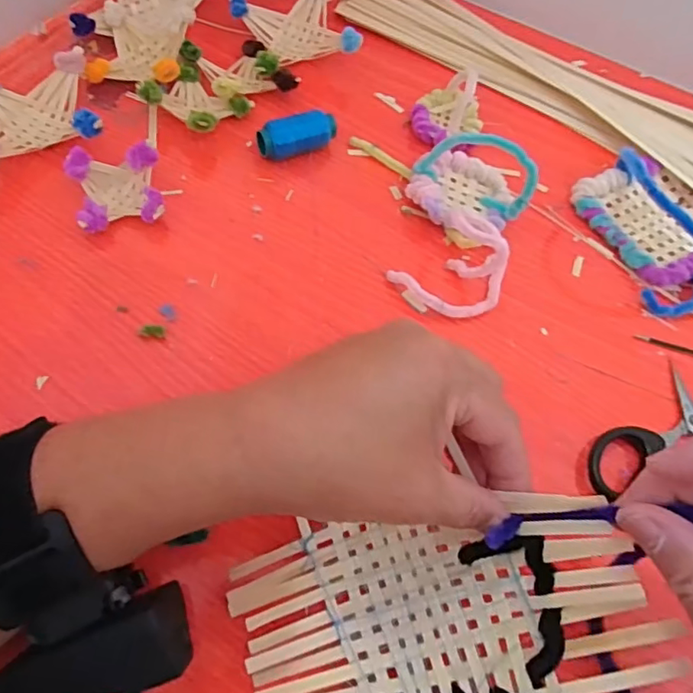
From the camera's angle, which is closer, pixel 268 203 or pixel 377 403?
pixel 377 403

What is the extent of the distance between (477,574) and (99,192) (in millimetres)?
301

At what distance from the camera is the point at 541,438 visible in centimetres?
32.6

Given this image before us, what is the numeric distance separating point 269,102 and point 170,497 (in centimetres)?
31.3

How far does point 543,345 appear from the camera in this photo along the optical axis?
35.3cm

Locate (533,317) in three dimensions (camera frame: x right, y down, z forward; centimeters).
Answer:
(11.4, -2.0, 36.0)

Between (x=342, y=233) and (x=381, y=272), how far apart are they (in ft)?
0.12

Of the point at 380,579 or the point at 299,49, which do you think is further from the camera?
the point at 299,49

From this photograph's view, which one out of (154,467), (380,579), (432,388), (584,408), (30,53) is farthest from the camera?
(30,53)

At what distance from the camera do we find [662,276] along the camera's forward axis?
0.38 meters

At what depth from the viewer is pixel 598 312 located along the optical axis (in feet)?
1.22

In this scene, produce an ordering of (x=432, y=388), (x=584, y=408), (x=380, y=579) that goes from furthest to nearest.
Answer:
1. (x=584, y=408)
2. (x=380, y=579)
3. (x=432, y=388)

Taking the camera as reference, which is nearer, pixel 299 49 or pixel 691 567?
pixel 691 567

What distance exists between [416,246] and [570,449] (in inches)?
5.88

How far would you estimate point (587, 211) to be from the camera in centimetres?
39.9

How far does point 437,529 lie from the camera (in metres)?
0.27

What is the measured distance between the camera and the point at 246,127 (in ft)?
1.26

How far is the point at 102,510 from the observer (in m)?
0.18

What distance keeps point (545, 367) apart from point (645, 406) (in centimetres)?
5.8

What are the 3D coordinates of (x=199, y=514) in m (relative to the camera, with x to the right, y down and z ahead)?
(-0.051, 0.057, 0.190)

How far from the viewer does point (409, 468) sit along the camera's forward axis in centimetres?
20.5

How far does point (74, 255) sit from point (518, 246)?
0.948ft

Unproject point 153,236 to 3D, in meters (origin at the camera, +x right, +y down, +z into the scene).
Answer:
(-0.124, -0.071, 0.336)
